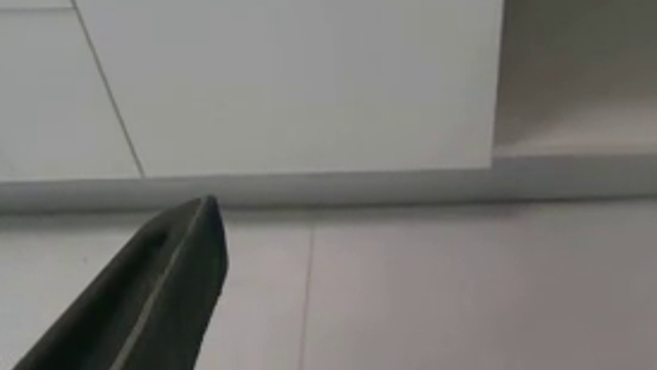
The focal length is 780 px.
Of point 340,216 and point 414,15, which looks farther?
point 340,216

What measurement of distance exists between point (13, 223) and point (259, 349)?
374mm

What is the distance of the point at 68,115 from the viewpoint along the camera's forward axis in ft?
2.820

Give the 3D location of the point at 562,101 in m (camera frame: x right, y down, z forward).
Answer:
(0.281, -0.102, 0.927)

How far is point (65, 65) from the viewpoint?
81.6 cm

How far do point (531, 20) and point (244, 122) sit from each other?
42.6cm

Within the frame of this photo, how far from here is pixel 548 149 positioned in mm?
886

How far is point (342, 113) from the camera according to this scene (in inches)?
33.27

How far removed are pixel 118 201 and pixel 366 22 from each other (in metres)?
0.426

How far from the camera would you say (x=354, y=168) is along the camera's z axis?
898 mm

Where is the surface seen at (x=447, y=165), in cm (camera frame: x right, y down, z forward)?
(13.5, -2.1, 89.0)

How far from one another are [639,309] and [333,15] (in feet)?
1.570

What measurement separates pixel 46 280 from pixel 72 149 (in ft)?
0.582

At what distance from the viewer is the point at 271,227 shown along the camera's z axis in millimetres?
994

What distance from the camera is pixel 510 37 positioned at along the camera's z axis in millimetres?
1011

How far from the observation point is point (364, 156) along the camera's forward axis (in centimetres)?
88.4

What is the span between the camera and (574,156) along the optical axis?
89.6 centimetres

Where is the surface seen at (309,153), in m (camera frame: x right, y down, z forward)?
(-0.020, -0.033, 0.884)

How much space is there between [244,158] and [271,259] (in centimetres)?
13.8

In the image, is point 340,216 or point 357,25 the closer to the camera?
point 357,25
